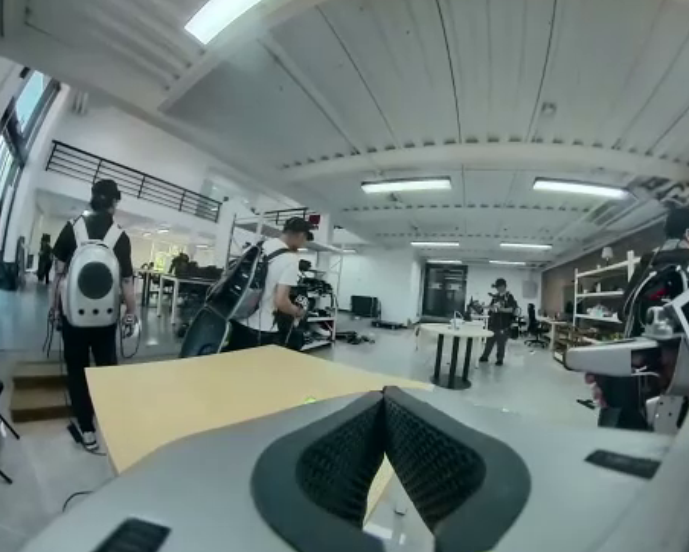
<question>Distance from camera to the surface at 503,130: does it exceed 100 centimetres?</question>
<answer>yes</answer>
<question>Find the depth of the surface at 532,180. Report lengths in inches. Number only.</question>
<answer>94.6</answer>
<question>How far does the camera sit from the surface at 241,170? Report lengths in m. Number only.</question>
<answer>2.980</answer>
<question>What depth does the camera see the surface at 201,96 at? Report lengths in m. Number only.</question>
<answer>1.865</answer>
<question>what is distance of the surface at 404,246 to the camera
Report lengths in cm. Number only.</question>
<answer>548.9</answer>
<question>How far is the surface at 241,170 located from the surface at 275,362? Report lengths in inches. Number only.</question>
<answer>113.4</answer>
